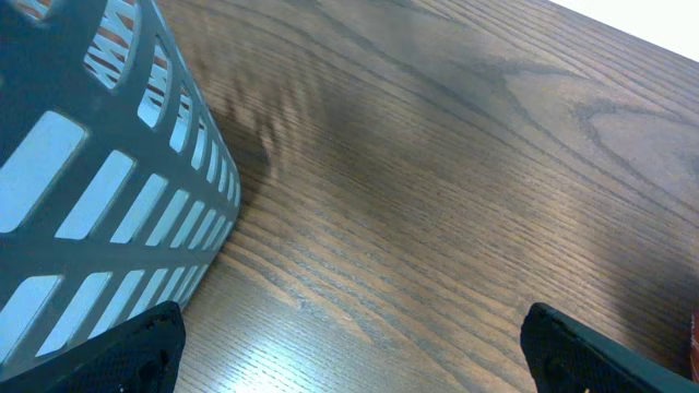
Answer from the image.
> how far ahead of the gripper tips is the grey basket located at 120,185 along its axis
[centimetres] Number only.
1.9
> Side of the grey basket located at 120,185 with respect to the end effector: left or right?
left
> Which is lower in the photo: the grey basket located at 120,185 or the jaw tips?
the jaw tips
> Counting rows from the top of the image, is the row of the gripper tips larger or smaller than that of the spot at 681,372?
smaller
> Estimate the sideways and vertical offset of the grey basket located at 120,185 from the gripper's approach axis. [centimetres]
6.4 to the left; 3.2 up
